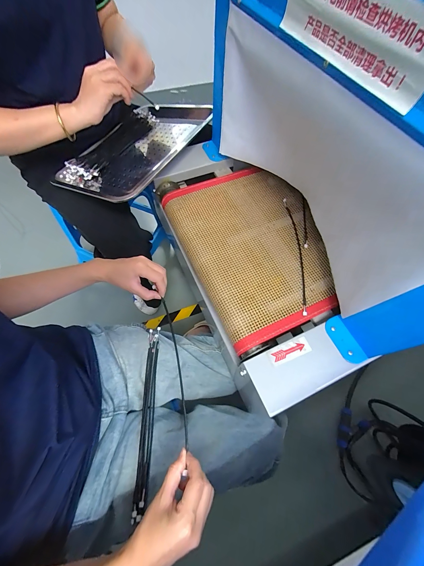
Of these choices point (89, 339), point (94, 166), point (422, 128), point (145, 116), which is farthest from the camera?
point (145, 116)

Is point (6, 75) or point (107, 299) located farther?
point (107, 299)

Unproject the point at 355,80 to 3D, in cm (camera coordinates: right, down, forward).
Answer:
(14.9, -21.1, 24.4)

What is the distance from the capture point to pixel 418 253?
261 millimetres

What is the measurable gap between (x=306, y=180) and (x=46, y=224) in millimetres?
1199

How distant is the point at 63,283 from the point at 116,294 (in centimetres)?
69.0

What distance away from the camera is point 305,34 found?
27.7cm

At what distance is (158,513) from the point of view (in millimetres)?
262

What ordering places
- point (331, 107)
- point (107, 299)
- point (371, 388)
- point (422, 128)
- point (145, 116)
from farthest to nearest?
point (107, 299)
point (371, 388)
point (145, 116)
point (331, 107)
point (422, 128)

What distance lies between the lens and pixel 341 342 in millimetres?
388

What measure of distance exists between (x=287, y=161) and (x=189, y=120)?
36.1cm

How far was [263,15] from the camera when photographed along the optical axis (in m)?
0.327

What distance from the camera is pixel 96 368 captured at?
409 millimetres

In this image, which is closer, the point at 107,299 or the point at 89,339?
the point at 89,339

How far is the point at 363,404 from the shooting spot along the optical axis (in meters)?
0.845

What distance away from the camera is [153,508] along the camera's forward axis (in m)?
0.268

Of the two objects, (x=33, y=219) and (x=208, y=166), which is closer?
(x=208, y=166)

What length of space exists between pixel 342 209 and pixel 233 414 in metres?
0.429

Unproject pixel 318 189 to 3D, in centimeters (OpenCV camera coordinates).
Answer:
(19.0, -16.8, 42.1)

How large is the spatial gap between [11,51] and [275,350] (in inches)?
30.22

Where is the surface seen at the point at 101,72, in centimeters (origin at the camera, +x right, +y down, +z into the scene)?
(-21.4, -40.7, 45.4)

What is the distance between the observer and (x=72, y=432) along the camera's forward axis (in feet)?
1.002

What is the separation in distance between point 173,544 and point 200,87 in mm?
2099
